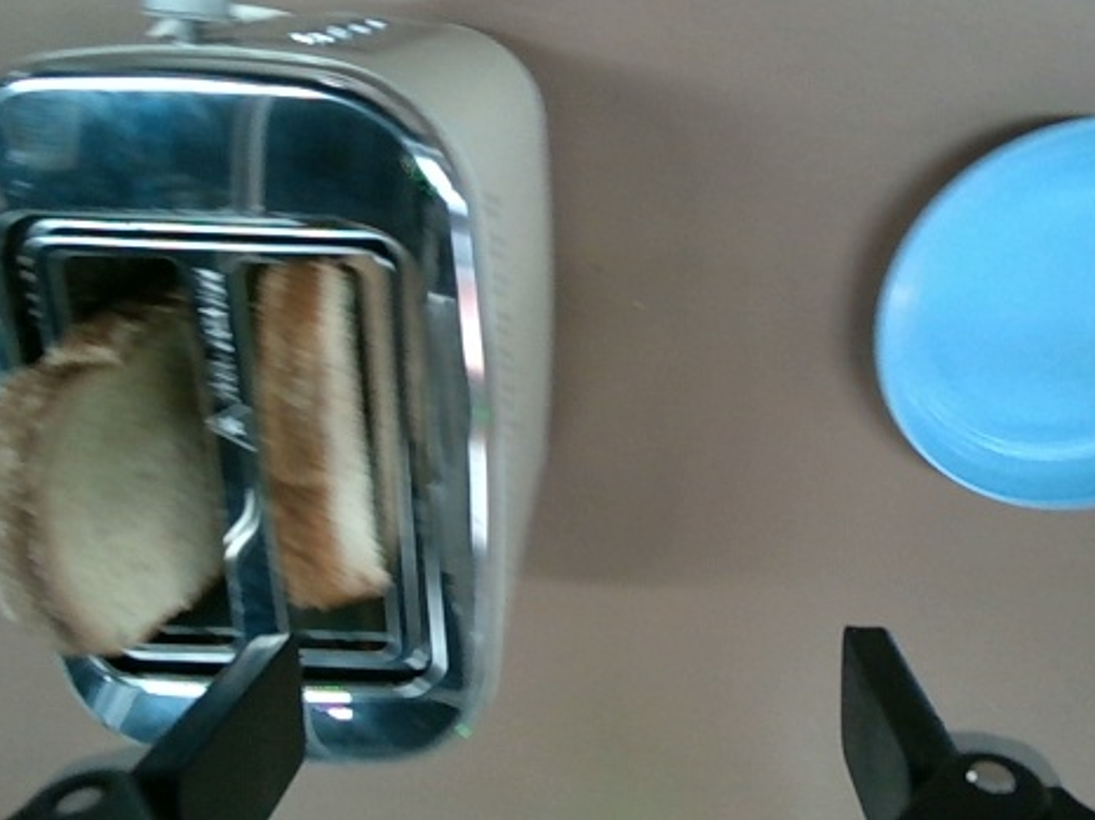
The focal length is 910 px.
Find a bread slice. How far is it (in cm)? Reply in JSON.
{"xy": [97, 518], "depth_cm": 25.5}
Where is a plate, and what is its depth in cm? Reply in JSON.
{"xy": [1093, 304], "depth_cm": 44.3}
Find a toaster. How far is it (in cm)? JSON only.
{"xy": [222, 151], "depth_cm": 24.1}
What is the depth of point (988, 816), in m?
0.097
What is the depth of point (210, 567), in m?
0.305
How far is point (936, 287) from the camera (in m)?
0.438
